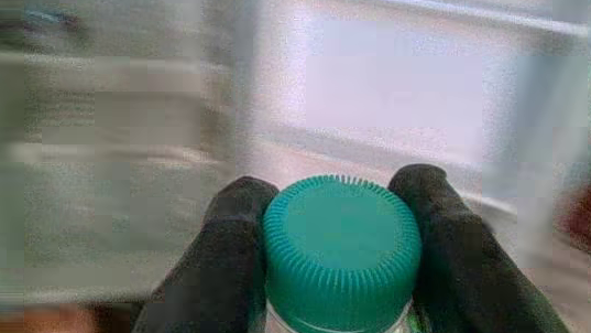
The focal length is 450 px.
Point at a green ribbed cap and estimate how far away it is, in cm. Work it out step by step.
Location: (341, 235)
Edge pixels: (267, 260), (418, 260)
Apparent size = 418 - 267 = 151 px
Real size ≈ 2.6 cm
Distance from the camera = focal length · real size / apparent size = 450 · 2.6 / 151 = 7.7 cm
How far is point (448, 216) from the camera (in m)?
0.077
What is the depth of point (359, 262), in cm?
7.3
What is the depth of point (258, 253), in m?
0.072
